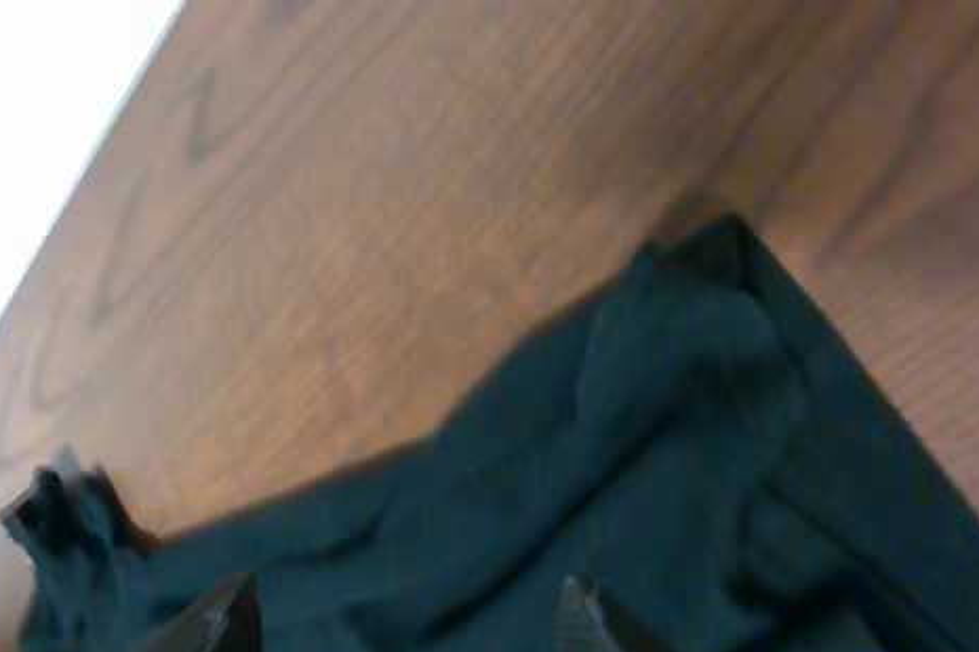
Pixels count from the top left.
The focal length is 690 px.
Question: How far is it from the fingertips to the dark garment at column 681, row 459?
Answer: I estimate 5.5 inches.

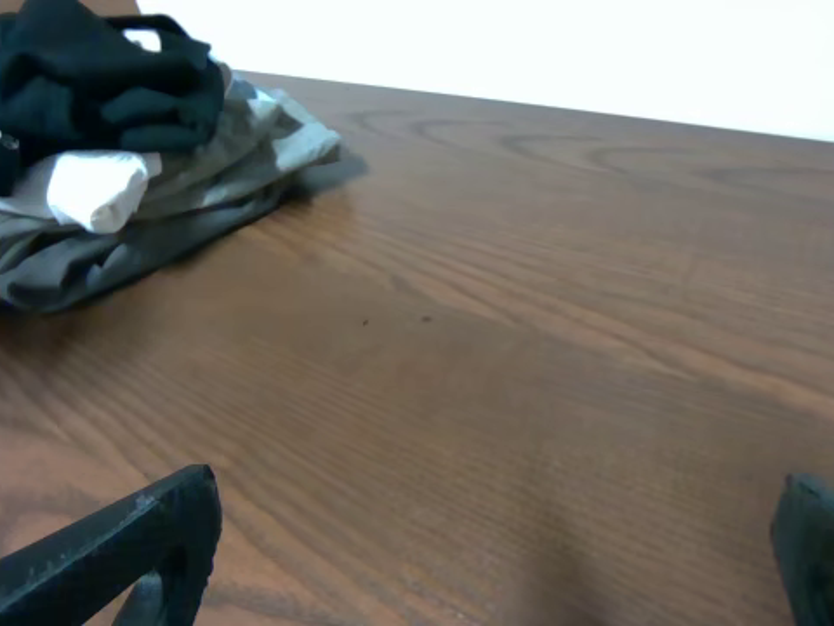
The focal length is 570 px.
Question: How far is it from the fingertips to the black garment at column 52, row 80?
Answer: I estimate 16.7 inches.

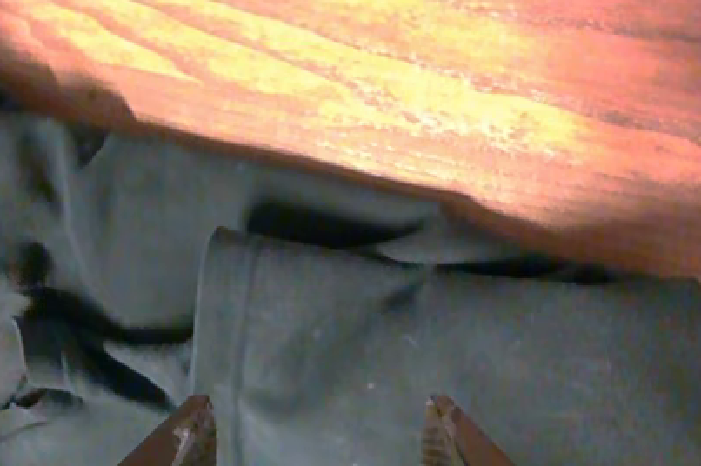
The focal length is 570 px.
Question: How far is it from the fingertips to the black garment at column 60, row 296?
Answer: I estimate 8.0 inches.

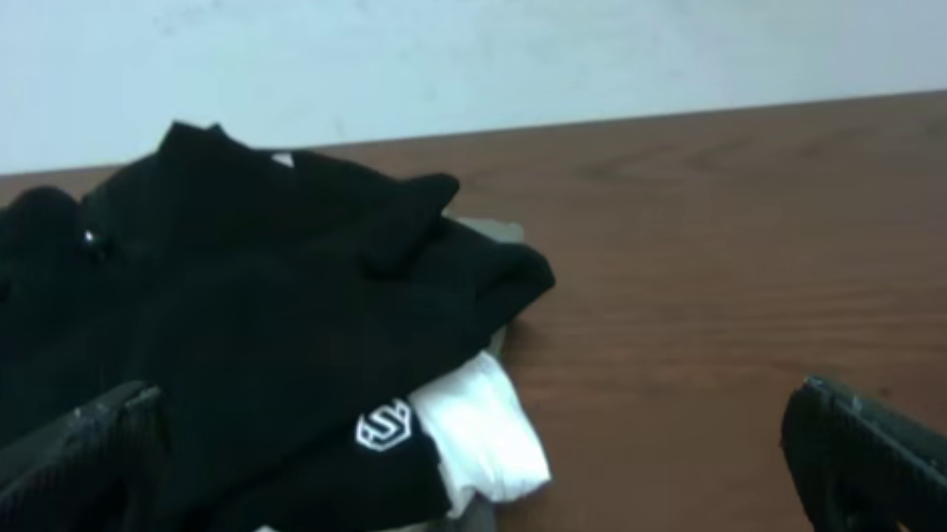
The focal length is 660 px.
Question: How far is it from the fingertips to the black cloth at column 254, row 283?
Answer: I estimate 5.8 inches.

